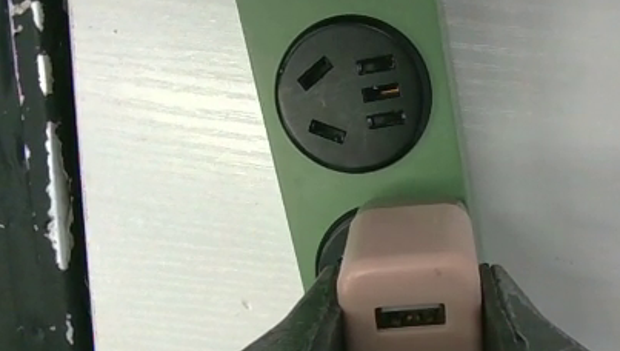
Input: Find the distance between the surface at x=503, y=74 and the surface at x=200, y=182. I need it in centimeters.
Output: approx 9.5 centimeters
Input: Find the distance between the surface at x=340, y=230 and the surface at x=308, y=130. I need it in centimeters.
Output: approx 2.5 centimeters
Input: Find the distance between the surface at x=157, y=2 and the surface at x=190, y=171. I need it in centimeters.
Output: approx 4.9 centimeters
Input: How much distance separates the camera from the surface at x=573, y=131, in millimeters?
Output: I'd estimate 173 millimeters.
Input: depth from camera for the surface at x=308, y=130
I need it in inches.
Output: I'd estimate 6.2 inches.
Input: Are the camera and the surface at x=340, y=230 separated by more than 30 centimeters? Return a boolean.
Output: false
